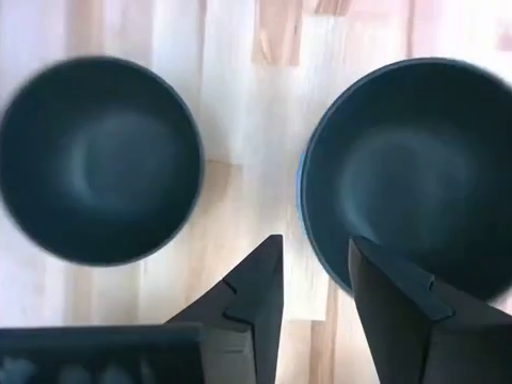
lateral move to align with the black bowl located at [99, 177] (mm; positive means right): -176
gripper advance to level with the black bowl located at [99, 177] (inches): 7
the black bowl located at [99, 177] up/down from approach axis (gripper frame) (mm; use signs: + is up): -37
